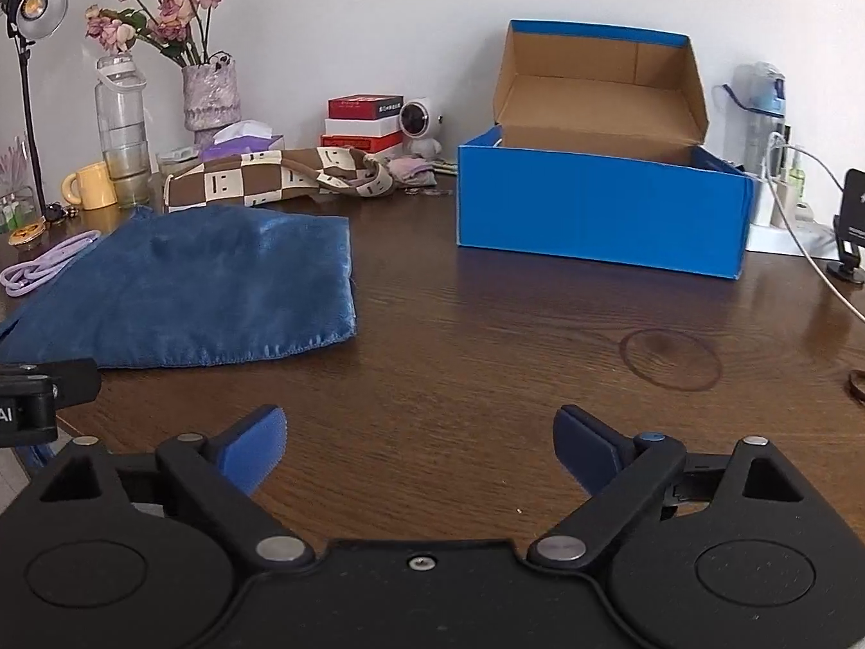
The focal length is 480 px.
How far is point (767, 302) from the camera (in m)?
0.355
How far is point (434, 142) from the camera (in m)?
0.823
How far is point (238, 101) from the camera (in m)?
0.920
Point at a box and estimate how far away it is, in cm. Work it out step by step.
Position in the image: (363, 108)
Edges: (328, 107), (401, 107)
Apparent size = 401 - 328 = 73 px
True size ≈ 13.0 cm
Depth = focal length · true size / apparent size = 480 · 13.0 / 73 = 85.5 cm
